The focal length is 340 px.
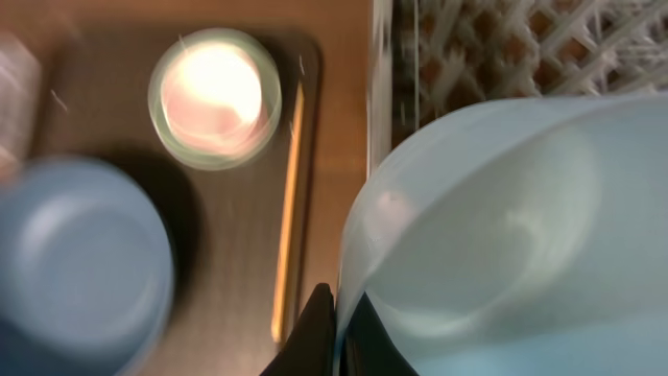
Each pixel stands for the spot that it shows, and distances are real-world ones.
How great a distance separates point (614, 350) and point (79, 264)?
1.353 feet

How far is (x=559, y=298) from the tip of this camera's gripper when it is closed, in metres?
0.10

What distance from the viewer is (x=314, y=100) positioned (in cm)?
34.5

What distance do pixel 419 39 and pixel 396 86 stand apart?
2.15 inches

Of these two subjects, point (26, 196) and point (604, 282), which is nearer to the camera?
point (604, 282)

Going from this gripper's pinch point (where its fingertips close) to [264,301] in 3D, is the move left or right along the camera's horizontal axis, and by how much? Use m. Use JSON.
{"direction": "left", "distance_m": 0.062}

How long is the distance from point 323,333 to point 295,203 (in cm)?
26.1

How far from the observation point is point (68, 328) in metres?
0.32

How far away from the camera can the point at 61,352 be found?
0.32 meters

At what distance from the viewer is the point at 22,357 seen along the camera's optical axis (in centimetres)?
31.4

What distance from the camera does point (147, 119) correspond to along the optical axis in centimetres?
35.6

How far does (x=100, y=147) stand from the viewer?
355 millimetres

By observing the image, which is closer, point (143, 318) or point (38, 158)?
point (143, 318)

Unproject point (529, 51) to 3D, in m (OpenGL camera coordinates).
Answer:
(0.196, 0.133, -0.330)

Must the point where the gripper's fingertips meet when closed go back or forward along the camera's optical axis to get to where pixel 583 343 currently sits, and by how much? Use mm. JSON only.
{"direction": "forward", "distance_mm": 34}

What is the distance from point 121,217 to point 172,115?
0.14 m

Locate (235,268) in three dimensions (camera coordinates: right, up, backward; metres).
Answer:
(-0.091, -0.079, -0.323)

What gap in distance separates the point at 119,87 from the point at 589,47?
477 mm

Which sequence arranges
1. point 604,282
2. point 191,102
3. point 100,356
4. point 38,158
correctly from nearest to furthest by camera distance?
1. point 604,282
2. point 191,102
3. point 100,356
4. point 38,158

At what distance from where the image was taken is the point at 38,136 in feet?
1.18

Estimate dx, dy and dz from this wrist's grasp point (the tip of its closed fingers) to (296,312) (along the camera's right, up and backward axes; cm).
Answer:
(-3.1, -8.2, -21.8)

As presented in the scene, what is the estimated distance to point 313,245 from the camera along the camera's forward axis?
321 mm

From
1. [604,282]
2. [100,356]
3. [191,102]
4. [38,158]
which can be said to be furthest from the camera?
[38,158]

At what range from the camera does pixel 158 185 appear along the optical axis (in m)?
0.34

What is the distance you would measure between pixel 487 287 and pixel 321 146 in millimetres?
226

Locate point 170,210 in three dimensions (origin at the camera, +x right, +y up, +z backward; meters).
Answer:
(-0.160, -0.024, -0.337)

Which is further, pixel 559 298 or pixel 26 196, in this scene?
pixel 26 196
